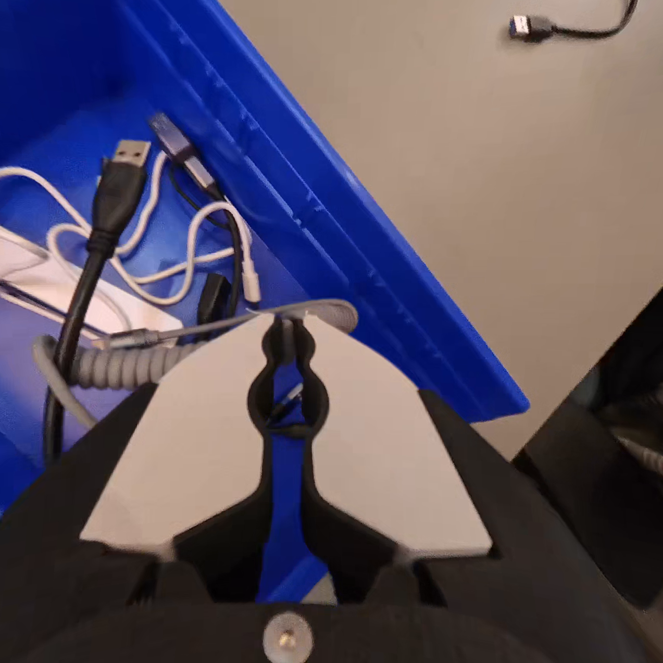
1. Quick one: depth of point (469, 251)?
approximately 32.0cm
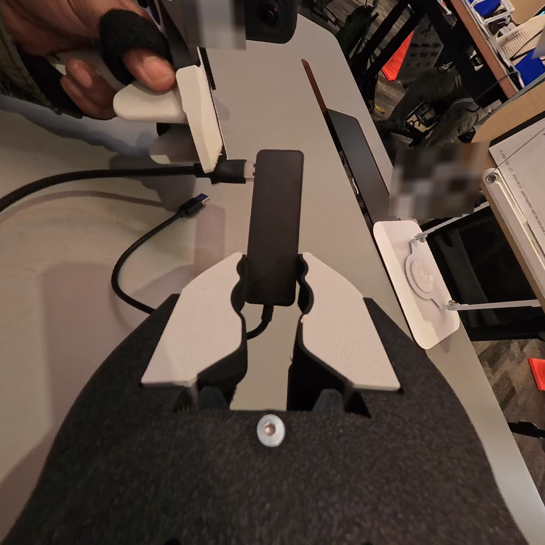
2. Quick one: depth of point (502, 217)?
approximately 28.1cm
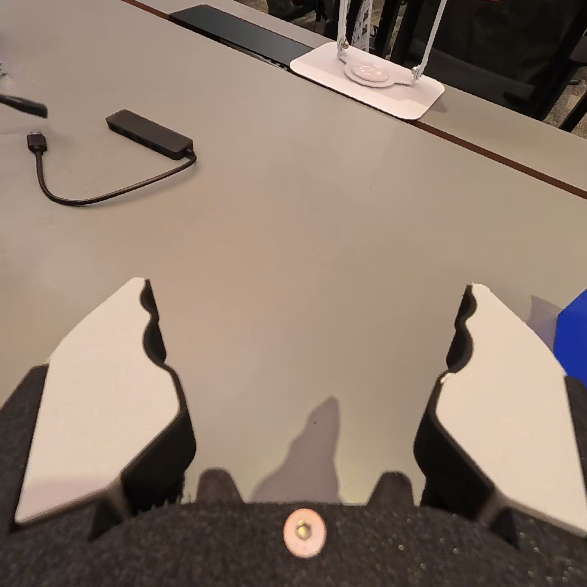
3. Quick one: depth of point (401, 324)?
approximately 28.8cm
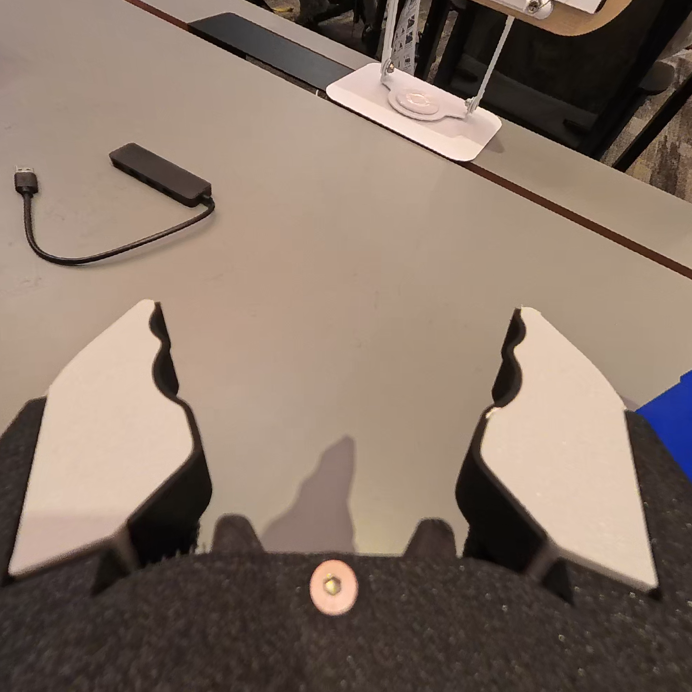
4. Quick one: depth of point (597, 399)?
approximately 8.6cm
